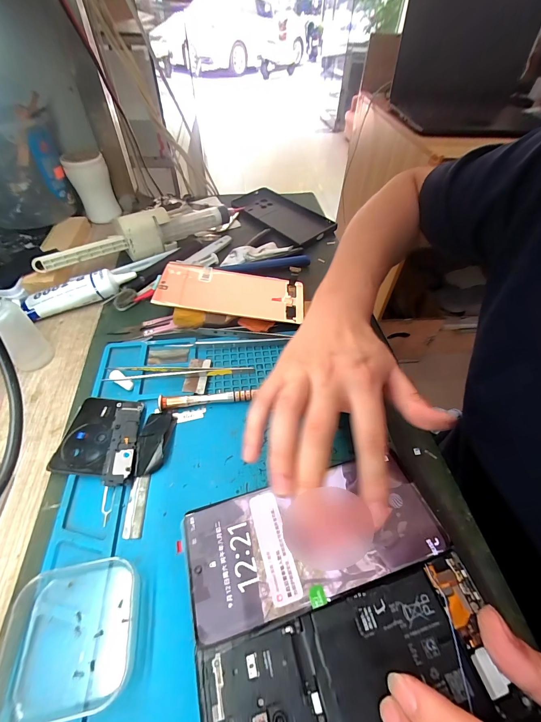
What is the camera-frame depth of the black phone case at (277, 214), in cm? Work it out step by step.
Opposite edges: (238, 196), (322, 238)
Actual span across the view ≈ 15.0 cm
Apparent span = √((322 − 238)² + (238 − 196)²) = 94 px
Focal length ≈ 300 px
Distance from the camera = focal length × actual span / apparent span = 300 × 15.0 / 94 = 47.9 cm
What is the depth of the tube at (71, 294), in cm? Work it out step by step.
Opposite edges: (21, 308), (136, 274)
Actual span across the view ≈ 13.2 cm
Apparent span = √((136 − 21)² + (308 − 274)²) = 120 px
Distance from the camera = focal length × actual span / apparent span = 300 × 13.2 / 120 = 33.0 cm
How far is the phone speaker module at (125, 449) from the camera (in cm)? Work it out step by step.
Opposite edges: (131, 402), (114, 486)
Actual span across the view ≈ 6.7 cm
Apparent span = √((131 − 114)² + (486 − 402)²) = 86 px
Distance from the camera = focal length × actual span / apparent span = 300 × 6.7 / 86 = 23.4 cm
